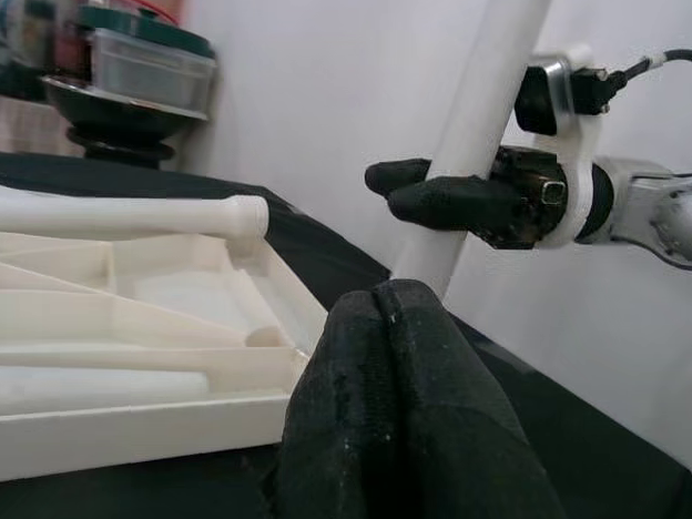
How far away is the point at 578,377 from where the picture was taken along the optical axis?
0.464 m

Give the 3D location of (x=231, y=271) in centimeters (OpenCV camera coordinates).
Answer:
(-11.7, 1.2, 46.8)

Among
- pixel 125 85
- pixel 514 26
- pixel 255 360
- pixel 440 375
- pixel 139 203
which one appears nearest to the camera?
pixel 440 375

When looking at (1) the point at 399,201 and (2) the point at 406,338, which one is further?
(1) the point at 399,201

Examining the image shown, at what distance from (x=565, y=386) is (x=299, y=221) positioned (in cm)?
47.3

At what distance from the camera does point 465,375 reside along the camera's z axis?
0.065 meters

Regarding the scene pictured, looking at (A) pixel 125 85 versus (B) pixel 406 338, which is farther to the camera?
(A) pixel 125 85

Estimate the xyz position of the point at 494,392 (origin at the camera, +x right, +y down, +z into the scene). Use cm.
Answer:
(2.1, 1.9, 6.4)

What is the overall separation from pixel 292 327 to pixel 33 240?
0.226 metres

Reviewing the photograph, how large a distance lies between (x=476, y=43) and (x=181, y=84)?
101.4 cm

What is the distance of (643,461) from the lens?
395 millimetres

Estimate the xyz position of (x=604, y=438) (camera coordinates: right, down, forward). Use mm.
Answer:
(237, 164, 414)

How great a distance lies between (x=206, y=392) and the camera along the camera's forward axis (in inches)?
11.15

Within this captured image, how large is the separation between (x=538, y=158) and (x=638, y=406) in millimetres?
299

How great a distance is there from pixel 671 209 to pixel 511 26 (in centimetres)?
14.5

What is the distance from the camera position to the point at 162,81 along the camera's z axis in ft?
3.529

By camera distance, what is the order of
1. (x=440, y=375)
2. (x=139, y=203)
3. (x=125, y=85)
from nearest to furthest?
(x=440, y=375), (x=139, y=203), (x=125, y=85)

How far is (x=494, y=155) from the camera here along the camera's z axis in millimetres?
259

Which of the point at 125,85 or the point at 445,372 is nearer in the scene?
the point at 445,372

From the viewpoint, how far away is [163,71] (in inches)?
41.97

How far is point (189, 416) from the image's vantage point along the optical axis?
0.243 meters

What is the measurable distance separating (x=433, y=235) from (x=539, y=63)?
11.0cm

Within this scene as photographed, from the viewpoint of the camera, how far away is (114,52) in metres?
1.012
